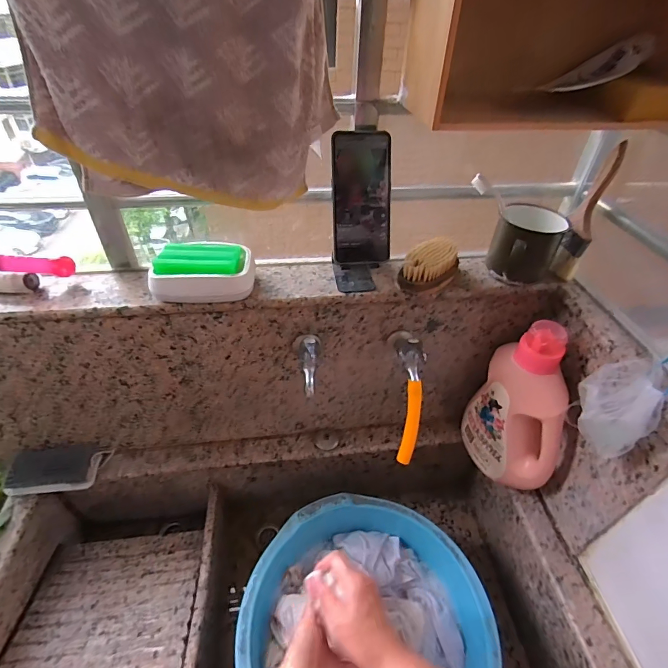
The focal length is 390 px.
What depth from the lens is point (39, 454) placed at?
691mm

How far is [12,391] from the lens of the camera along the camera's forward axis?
59.8cm

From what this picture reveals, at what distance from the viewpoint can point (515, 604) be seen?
0.743 m

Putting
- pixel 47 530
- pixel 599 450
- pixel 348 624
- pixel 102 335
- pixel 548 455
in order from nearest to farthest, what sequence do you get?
pixel 348 624, pixel 599 450, pixel 102 335, pixel 548 455, pixel 47 530

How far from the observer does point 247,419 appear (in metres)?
0.720

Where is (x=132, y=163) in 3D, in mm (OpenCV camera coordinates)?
(-217, -183, 424)

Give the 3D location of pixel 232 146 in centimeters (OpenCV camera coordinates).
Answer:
(-11.2, -20.7, 43.5)

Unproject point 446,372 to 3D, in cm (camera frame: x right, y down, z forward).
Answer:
(20.9, 7.1, 73.2)

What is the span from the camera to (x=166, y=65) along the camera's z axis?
384 mm

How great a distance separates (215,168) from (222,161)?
0.013m

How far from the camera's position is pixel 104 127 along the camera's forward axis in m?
0.395

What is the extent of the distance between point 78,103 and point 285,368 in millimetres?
420

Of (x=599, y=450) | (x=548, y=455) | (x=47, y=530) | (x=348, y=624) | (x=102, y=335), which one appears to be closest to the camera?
(x=348, y=624)

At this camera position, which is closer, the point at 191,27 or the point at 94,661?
the point at 191,27

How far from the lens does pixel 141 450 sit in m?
0.729

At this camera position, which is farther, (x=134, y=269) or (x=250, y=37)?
(x=134, y=269)

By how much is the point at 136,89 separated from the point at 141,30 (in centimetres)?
4.9

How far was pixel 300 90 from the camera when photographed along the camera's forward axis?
43.9 cm

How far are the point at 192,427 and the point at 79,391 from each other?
191mm

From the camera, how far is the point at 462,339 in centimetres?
66.8

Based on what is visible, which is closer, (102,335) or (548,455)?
(102,335)

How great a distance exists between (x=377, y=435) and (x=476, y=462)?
7.48 inches

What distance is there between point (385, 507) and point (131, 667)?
0.443m
